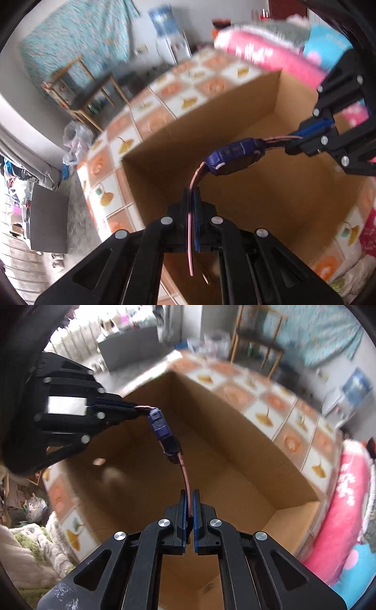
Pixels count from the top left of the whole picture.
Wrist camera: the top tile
[request] How far is the surface at <177, 247> from the cardboard box seen at <293, 187>? A rough figure will do.
[reply] 23 cm.
[request] Which one is closer up, the cardboard box seen at <293, 187> or the surface at <84, 169>?
[reply] The cardboard box seen at <293, 187>.
[request] the surface at <177, 247> vs the surface at <122, 43>, which is further away
[reply] The surface at <122, 43>.
[request] Not the pixel distance, the real one: how far is the surface at <142, 172> from the surface at <84, 169>? A rough figure will do.
[reply] 29 cm.
[request] How much farther away does the surface at <116, 99> sit than the surface at <264, 82>? A rough figure will do.
[reply] 114 cm.
[request] In three-dimensional space, how far apart are the surface at <264, 82> and the surface at <116, 99>? A rough figure will do.
[reply] 154 cm.
[request] Quick one: depth of the surface at <142, 172>? A rough figure will do.
[reply] 23 cm.
[request] how far away is the surface at <122, 43> from the surface at <123, 70>
A rough figure will do.
[reply] 34 cm.
